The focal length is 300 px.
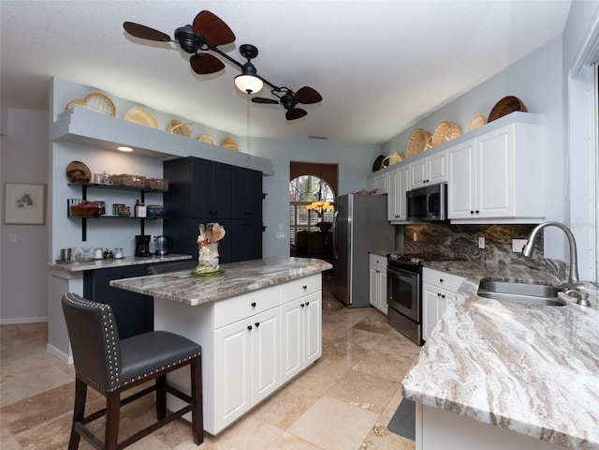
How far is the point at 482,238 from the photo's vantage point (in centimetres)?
318

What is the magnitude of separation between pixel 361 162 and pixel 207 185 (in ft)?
9.87

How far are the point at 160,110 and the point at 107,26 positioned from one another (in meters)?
1.70

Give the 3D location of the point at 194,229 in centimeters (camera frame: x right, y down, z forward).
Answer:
(-133, 5, 378)

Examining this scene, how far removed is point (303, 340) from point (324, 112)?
115 inches

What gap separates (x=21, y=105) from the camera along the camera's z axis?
12.5 ft

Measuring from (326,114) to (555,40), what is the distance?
2.41 meters

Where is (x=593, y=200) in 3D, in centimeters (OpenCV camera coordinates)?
(190, -16, 193)

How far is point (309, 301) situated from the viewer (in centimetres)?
260

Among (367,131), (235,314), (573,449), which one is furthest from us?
(367,131)

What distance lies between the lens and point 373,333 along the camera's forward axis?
3564mm

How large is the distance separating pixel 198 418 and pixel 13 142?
4.43m

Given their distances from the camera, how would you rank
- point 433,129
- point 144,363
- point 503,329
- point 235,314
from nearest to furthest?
point 503,329 → point 144,363 → point 235,314 → point 433,129

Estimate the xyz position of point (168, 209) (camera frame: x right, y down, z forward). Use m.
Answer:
(-1.77, -0.21, 4.04)

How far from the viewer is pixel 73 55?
268 centimetres

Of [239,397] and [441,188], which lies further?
[441,188]

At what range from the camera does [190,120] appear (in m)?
4.34

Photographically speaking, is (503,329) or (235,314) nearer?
(503,329)

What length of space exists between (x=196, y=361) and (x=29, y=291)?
12.6 ft

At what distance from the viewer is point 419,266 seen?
10.4 ft

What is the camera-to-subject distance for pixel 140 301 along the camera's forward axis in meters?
3.26

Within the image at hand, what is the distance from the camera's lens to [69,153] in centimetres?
321

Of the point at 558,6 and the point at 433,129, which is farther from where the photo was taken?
the point at 433,129
